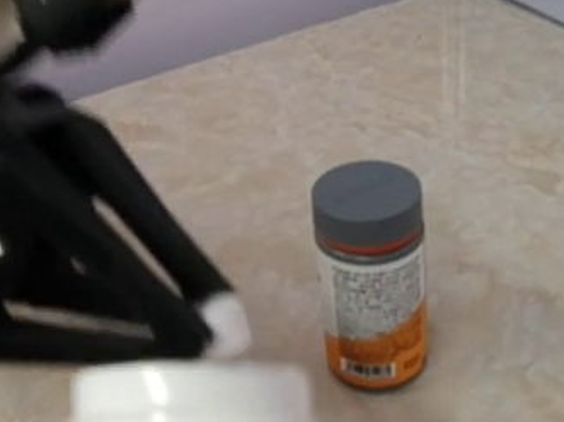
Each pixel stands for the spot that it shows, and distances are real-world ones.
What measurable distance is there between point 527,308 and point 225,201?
221mm

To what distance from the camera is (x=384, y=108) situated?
69.5 cm

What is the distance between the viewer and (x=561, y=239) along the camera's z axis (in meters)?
0.535

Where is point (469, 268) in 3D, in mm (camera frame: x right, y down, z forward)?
(112, 34, 520)

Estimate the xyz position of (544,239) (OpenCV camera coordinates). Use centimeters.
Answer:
(16.3, 1.8, 53.6)

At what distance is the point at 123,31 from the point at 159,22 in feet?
0.122

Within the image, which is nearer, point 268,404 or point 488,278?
point 268,404

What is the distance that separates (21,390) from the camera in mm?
462

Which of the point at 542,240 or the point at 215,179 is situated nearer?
the point at 542,240

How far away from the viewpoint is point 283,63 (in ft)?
2.560

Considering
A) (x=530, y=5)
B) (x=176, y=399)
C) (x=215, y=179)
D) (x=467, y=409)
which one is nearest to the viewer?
(x=176, y=399)

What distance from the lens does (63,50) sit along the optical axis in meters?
0.233

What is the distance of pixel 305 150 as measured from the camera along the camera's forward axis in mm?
650

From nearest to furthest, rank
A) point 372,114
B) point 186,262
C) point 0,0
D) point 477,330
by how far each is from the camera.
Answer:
point 0,0 → point 186,262 → point 477,330 → point 372,114

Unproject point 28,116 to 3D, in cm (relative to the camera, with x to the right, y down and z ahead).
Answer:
(-7.6, -2.8, 25.3)

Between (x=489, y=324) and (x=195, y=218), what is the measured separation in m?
0.213

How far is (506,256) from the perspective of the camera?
20.70 inches

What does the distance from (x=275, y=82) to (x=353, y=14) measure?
0.733ft

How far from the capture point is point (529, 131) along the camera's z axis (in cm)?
64.3

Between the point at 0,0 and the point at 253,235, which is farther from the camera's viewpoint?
the point at 253,235

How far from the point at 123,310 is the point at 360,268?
156 millimetres

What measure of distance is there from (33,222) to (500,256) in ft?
1.194

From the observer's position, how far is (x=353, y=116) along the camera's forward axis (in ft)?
2.256
